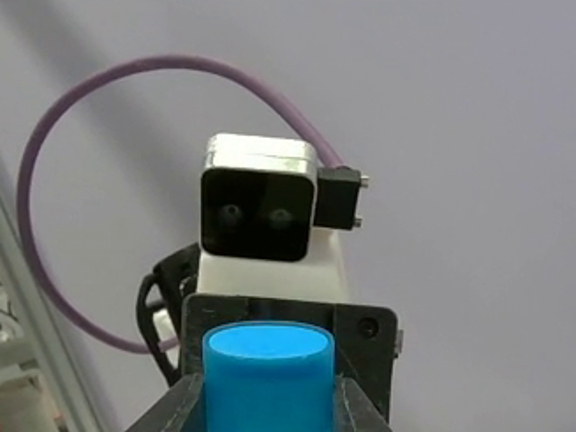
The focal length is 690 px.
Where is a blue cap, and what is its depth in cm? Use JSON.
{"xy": [270, 372], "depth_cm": 12.2}
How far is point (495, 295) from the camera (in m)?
0.729
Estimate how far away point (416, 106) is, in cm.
67.1
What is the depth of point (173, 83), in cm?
67.4
